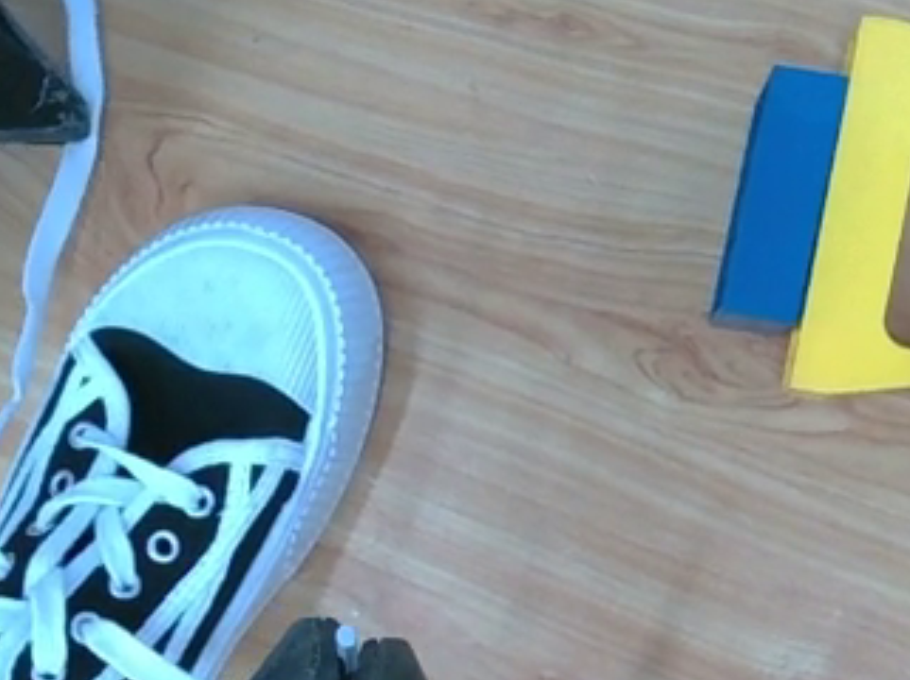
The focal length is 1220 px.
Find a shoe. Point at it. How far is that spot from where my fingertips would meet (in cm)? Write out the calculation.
Where the fingertips would meet: pixel (350, 653), depth ~ 14.9 cm
Shoe: pixel (188, 449), depth ~ 33.7 cm
Ahead = object depth - fingertip depth = 33.7 - 14.9 = 18.8 cm
Right of the fingertips ~ -5.2 cm
Down from the fingertips ~ -3.4 cm
Straight-line distance = sqrt(ahead**2 + right**2 + down**2) = sqrt(18.8**2 + (-5.2)**2 + (-3.4)**2) = 19.8 cm
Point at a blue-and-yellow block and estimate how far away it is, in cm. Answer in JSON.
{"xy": [832, 145], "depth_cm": 30.7}
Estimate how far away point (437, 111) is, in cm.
36.6
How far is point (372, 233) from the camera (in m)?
0.371
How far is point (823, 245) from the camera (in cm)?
30.7
